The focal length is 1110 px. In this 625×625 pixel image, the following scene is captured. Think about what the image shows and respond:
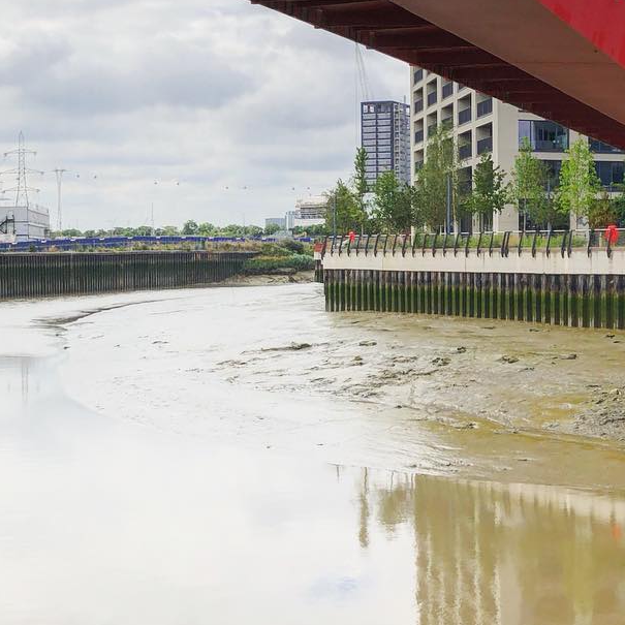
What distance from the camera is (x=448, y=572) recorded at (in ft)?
39.5

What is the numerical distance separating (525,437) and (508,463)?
2.68 m

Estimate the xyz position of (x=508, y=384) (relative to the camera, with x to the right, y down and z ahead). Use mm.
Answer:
(4911, 1772, 27679)

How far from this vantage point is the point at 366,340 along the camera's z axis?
132 feet

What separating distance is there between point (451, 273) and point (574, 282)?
9136 millimetres

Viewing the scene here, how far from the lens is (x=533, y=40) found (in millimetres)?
13430

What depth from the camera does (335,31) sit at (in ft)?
52.1

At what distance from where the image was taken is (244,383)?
2951cm

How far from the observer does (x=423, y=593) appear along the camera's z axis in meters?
11.3

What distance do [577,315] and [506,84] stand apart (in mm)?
26174

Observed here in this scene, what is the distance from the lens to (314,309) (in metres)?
61.5

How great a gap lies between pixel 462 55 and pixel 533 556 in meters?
7.82

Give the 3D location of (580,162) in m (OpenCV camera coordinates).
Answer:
(18.40, -10.31, 74.97)

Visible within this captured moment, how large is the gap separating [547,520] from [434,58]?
24.0ft

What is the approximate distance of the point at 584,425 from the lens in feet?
72.4

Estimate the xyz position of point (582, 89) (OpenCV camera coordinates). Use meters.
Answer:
(4.24, -3.51, 17.06)

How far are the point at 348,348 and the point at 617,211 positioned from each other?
42.8 m

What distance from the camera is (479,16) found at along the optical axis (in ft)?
40.2
